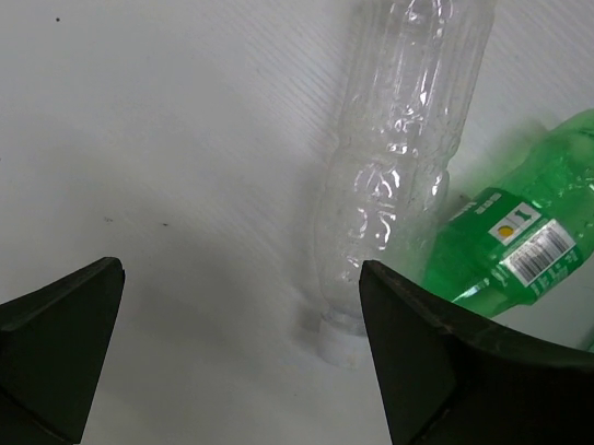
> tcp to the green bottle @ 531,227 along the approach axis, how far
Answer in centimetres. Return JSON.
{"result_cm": 4.7}
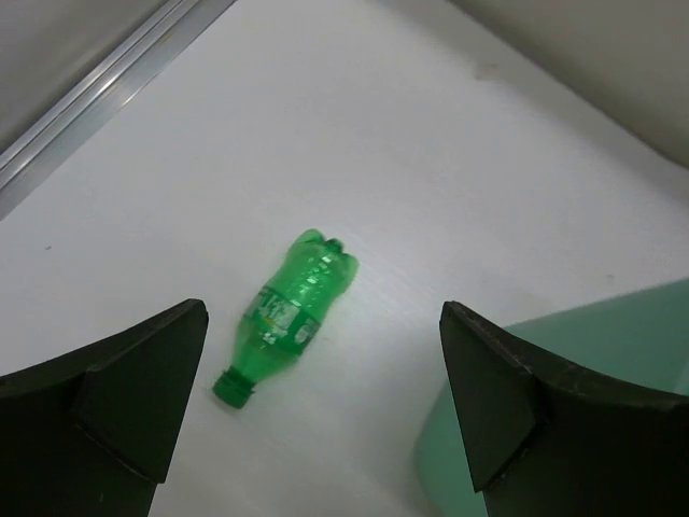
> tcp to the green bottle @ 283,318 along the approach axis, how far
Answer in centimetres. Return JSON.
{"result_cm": 10.4}
